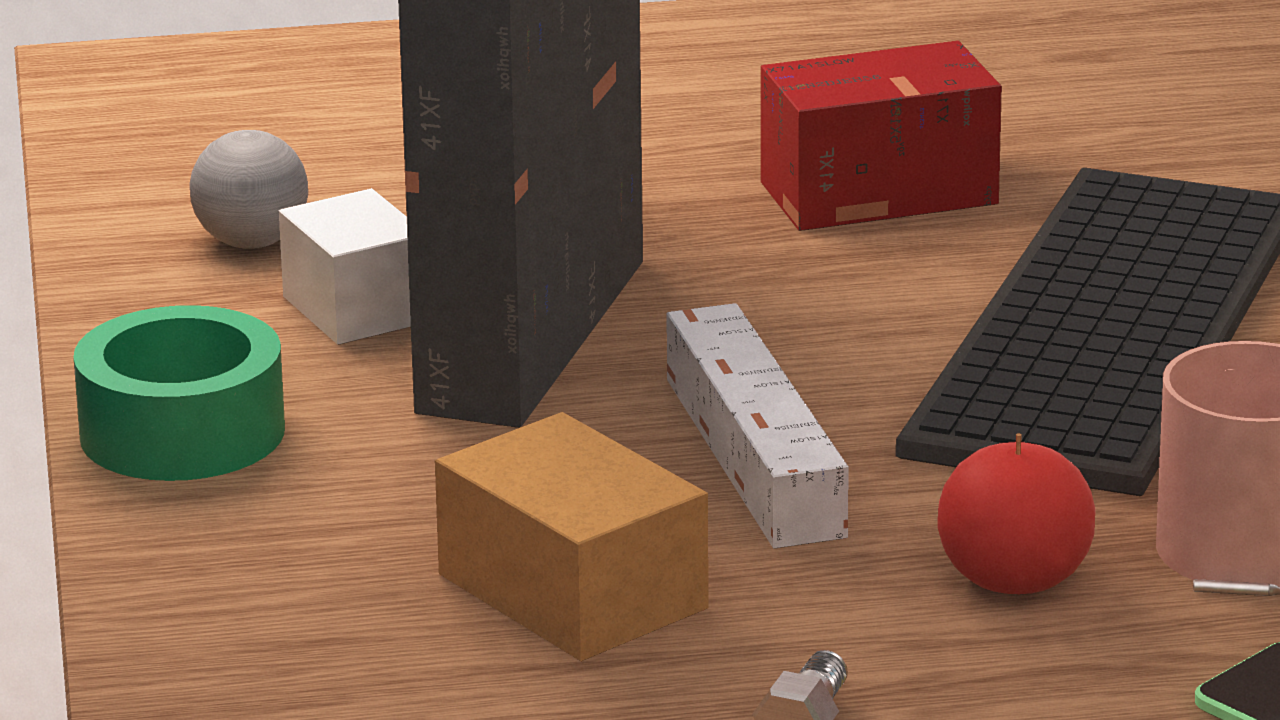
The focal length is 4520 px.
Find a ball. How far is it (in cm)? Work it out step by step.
Position in the image: (246, 187)
Edge pixels: (211, 234), (282, 140)
Size in the image = sqrt((282 - 211)^2 + (234 - 140)^2) = 118 px
Real size ≈ 6.5 cm
Depth = focal length * real size / size in the image = 4520 * 6.5 / 118 = 249.0 cm
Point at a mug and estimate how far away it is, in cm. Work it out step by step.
Position in the image: (1221, 463)
Edge pixels: (1217, 343), (1217, 579)
Size in the image = 579 - 343 = 236 px
Real size ≈ 11.9 cm
Depth = focal length * real size / size in the image = 4520 * 11.9 / 236 = 227.9 cm
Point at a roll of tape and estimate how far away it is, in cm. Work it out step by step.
Position in the image: (179, 392)
Edge pixels: (77, 399), (282, 386)
Size in the image = sqrt((282 - 77)^2 + (399 - 386)^2) = 205 px
Real size ≈ 10.5 cm
Depth = focal length * real size / size in the image = 4520 * 10.5 / 205 = 231.5 cm
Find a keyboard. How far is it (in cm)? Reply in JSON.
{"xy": [1100, 324], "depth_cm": 241.9}
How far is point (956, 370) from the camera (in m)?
2.365
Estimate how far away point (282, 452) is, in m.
2.328
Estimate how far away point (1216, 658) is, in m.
2.129
